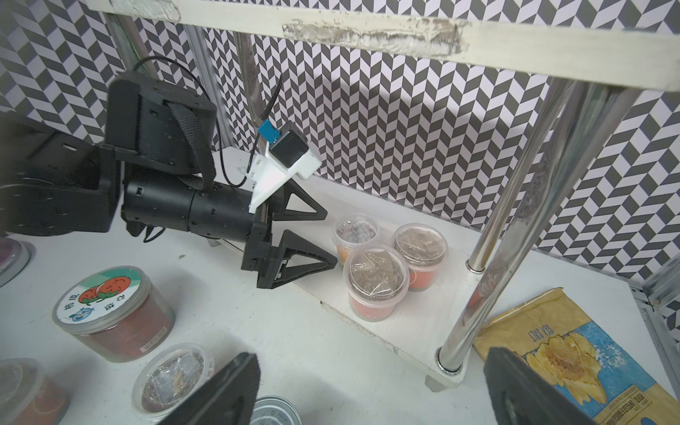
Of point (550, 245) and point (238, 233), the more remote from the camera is point (550, 245).
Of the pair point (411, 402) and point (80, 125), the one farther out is point (80, 125).
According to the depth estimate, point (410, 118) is 0.502 m from the camera.
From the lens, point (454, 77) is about 0.434 m away.
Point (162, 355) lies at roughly 0.262 m from the camera.
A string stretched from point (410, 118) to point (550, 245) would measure 0.388 m.
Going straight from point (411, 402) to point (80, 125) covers 0.814 m.
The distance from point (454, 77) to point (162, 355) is 0.577 m.
